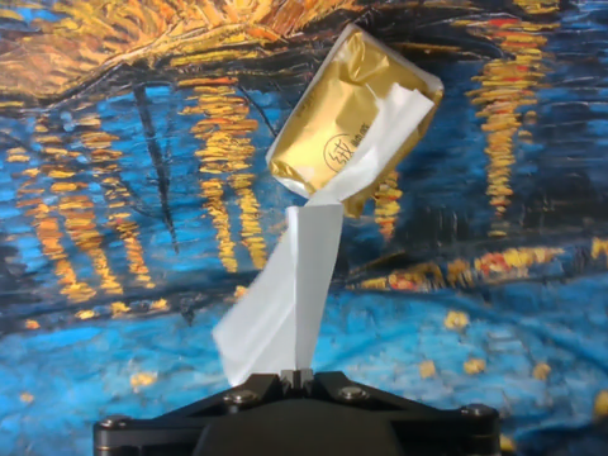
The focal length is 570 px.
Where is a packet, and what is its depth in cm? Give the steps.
Pixel: (324, 131)
Endpoints: (312, 194), (400, 55)
Span in the image = √((400 - 312)² + (194 - 55)²) = 165 px
Physical span ≈ 12.8 cm
Depth = focal length · physical span / span in the image = 570 · 12.8 / 165 = 44.2 cm
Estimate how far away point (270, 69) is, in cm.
47.4
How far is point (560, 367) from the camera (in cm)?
67.0
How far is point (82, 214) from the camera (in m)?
0.521
